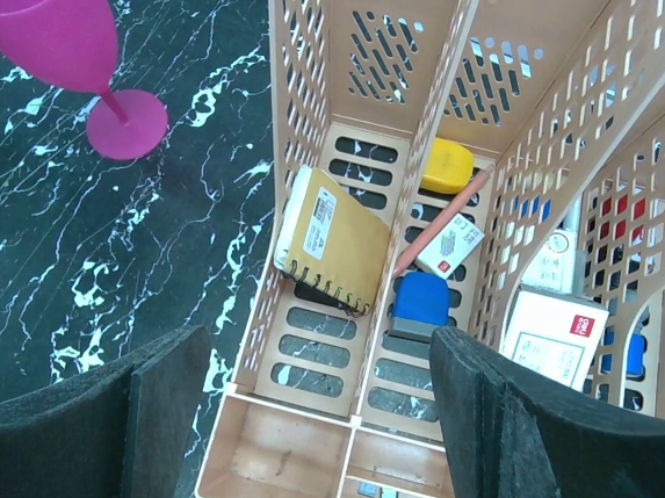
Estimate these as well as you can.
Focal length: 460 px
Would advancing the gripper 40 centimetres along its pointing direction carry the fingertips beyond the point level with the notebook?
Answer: yes
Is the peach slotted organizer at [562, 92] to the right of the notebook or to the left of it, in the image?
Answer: right
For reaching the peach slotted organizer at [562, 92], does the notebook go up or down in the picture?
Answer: up
